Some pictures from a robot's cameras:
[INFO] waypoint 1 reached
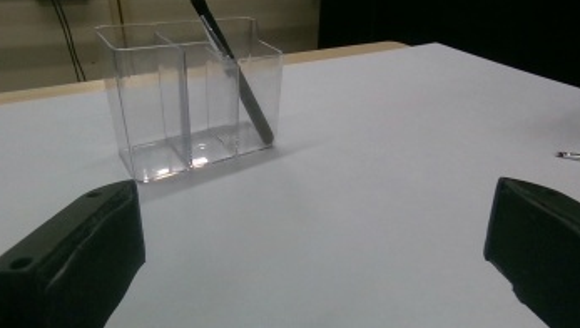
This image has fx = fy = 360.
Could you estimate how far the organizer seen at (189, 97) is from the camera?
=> around 25.6 cm
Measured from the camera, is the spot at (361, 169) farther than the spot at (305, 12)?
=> no
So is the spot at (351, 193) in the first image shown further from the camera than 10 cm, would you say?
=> yes
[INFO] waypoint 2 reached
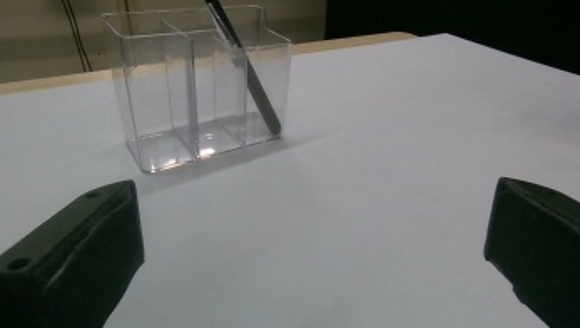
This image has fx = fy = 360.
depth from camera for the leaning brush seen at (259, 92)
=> around 28.7 cm
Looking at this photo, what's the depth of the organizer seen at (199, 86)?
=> around 25.3 cm
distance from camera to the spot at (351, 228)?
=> around 24.0 cm
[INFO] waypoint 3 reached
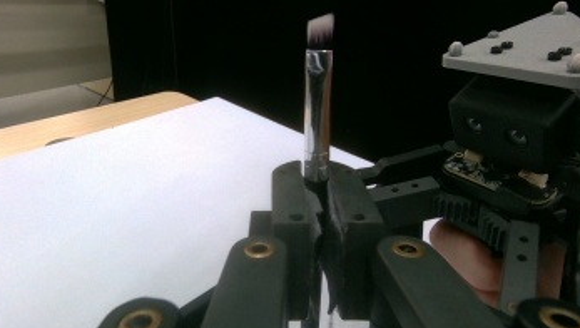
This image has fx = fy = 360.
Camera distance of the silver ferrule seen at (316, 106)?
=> around 9.2 cm
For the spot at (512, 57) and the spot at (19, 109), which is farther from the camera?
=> the spot at (19, 109)
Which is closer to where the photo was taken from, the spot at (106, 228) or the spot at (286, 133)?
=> the spot at (106, 228)
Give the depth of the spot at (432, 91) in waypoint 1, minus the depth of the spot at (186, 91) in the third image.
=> -94.0 cm
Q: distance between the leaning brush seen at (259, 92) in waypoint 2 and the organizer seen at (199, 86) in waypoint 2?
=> around 5.2 cm
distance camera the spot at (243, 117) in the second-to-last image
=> around 29.0 cm
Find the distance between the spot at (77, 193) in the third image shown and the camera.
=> around 32.8 cm
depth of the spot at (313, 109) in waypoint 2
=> around 38.3 cm
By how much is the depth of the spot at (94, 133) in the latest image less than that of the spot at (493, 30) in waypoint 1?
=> 68.0 cm
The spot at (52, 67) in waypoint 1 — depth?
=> around 125.0 cm
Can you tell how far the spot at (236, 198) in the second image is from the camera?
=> around 25.5 cm
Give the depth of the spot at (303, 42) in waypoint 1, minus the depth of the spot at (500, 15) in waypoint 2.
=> 85.5 cm
